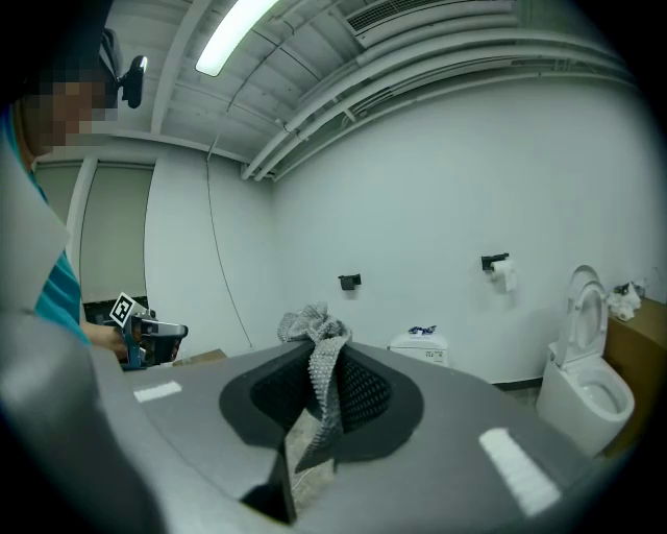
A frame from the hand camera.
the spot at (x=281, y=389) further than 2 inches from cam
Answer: Yes
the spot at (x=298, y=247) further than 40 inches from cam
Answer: Yes
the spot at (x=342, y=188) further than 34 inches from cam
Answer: Yes
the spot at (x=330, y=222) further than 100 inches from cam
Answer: No
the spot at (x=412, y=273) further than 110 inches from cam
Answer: No
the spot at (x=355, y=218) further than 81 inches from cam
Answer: No
